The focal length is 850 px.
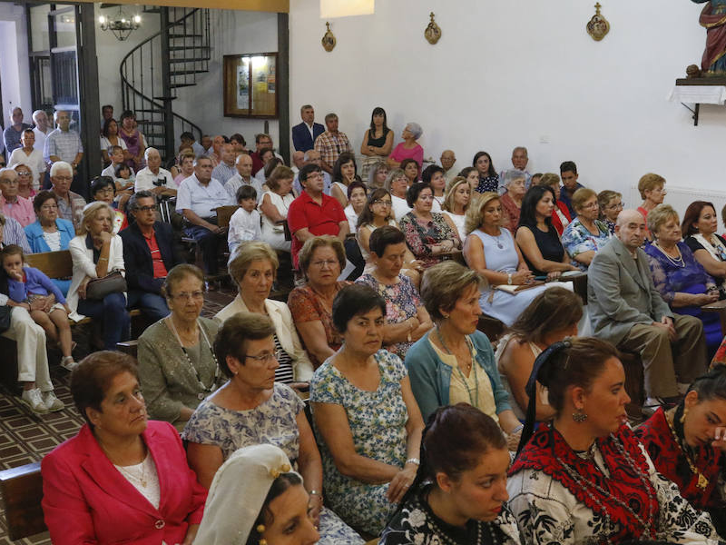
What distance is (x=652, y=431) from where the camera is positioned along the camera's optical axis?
2.63 metres

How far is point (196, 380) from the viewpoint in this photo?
10.5 feet

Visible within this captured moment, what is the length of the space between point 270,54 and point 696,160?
6560mm

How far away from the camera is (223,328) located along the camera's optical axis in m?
2.59

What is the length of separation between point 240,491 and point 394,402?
3.65 ft

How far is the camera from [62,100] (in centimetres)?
1142

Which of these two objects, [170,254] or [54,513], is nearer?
[54,513]

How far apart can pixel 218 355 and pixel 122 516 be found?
1.85ft

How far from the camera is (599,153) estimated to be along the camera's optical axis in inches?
346

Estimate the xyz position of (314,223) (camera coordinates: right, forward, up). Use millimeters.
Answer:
(-382, 6654, 382)

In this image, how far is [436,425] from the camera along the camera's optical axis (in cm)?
197

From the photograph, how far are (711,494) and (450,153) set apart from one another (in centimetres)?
753

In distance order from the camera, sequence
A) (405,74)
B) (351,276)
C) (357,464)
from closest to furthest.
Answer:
(357,464) < (351,276) < (405,74)

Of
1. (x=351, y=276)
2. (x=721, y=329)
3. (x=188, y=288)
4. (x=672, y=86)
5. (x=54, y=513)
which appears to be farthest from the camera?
(x=672, y=86)

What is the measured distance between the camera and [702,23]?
7601mm

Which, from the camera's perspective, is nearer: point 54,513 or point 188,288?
point 54,513

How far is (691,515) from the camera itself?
238cm

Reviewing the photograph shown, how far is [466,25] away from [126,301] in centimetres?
612

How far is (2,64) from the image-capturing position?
44.5 ft

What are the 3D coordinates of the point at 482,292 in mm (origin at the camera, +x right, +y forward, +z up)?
(733, 5201, -125)

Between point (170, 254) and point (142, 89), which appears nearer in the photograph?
point (170, 254)

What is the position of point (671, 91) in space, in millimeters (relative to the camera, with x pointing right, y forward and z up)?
(2943, 8101, 1729)

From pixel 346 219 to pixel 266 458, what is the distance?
17.3ft
